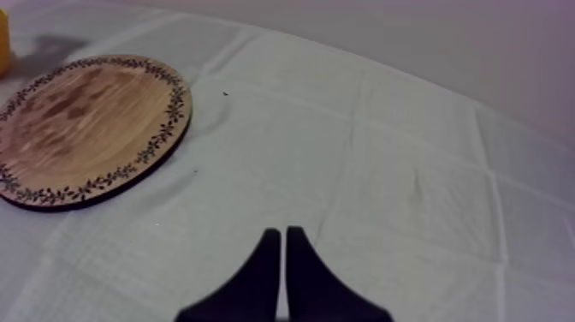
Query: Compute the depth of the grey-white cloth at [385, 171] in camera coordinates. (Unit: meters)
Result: roughly 0.388 m
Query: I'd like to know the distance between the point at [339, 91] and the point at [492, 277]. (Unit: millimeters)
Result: roughly 334 mm
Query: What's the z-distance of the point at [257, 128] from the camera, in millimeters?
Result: roughly 392 mm
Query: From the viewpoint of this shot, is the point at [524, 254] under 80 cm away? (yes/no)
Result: yes
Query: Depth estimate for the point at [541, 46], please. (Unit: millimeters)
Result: roughly 487 mm
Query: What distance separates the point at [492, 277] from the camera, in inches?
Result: roughly 12.2 in
